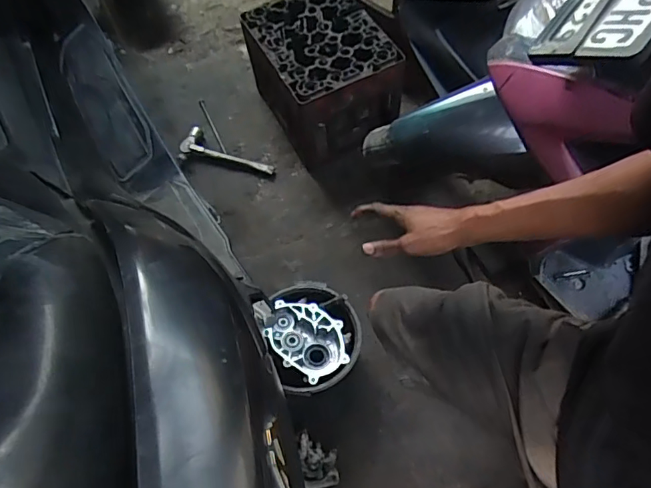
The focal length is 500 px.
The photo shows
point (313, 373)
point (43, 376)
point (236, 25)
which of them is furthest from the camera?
point (236, 25)

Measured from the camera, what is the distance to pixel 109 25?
1.774 m

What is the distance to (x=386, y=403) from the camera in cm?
109.0

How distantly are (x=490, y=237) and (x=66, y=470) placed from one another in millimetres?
449

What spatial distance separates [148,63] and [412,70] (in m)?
0.933

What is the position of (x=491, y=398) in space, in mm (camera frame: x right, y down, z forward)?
(207, 193, 618)

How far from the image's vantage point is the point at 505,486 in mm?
1001

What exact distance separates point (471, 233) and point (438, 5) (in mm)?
944

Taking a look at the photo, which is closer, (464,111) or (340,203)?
(464,111)

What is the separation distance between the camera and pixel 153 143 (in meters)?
1.056

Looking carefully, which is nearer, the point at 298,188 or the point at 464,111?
the point at 464,111

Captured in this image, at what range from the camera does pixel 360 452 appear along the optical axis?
3.397 feet

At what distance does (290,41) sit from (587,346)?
3.578 ft

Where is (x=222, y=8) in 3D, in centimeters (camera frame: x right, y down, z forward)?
(-41.8, -95.2, 205.8)

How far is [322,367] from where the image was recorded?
102.5 cm

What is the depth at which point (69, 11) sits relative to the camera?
3.157 ft

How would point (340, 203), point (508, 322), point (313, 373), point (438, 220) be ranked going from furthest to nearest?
point (340, 203) → point (313, 373) → point (508, 322) → point (438, 220)

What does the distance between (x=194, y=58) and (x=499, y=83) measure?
1.339 meters

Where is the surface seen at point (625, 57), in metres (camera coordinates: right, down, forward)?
(0.305, -0.188, 0.527)

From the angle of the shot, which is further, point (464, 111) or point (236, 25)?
point (236, 25)

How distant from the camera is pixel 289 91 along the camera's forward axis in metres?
1.239

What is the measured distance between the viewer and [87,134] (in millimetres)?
980

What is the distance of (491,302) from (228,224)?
87.9cm
